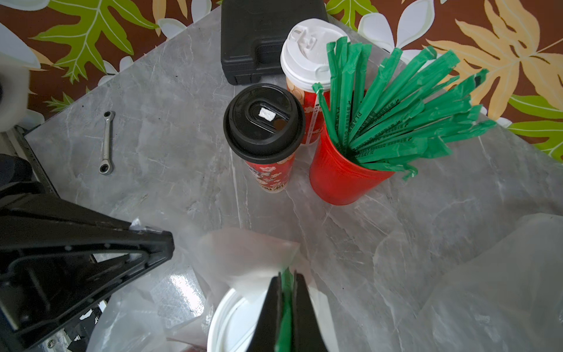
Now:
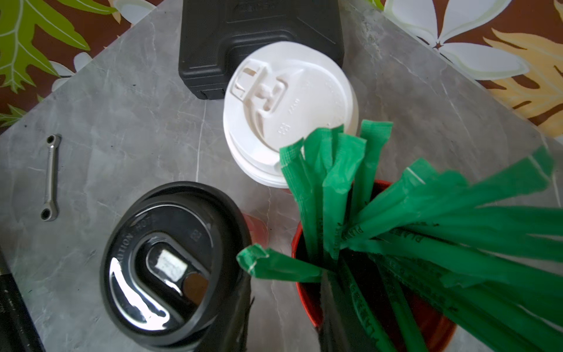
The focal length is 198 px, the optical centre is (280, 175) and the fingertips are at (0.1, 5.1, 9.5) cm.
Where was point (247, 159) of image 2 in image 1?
[298, 72]
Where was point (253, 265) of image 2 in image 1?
[318, 90]
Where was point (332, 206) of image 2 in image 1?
[346, 81]
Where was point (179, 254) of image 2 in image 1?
[271, 109]
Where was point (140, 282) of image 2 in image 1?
[252, 119]
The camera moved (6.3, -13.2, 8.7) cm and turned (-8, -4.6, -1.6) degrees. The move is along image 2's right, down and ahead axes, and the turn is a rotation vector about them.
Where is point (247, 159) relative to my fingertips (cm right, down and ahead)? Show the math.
Match in image 1: (298, 72)
Lens distortion: small, but non-square pixels can throw off triangulation
Estimated depth: about 12.2 cm
Right of the camera = (x - centre x) * depth / focal length = (247 - 280) * 12.2 / 198 = -2.0 cm
Down from the camera = (y - centre y) * depth / focal length = (159 - 175) * 12.2 / 198 = -1.0 cm
Offset = (right, down, depth) - fingertips = (-2.0, -1.0, 12.2) - (0.1, 5.1, 9.5) = (-2.1, -6.1, 2.7) cm
Is that point where the fingertips would close? no
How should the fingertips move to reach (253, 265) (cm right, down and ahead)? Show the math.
Match in image 1: (318, 90)
Lens distortion: small, but non-square pixels can throw off triangulation
Estimated depth: about 8.1 cm
Right of the camera: about -1.1 cm
Down from the camera: about 3.5 cm
Offset = (right, down, depth) - fingertips = (-1.1, 3.5, 8.1) - (0.1, 5.1, 9.5) = (-1.2, -1.6, -1.4) cm
Is that point where the fingertips would close? no
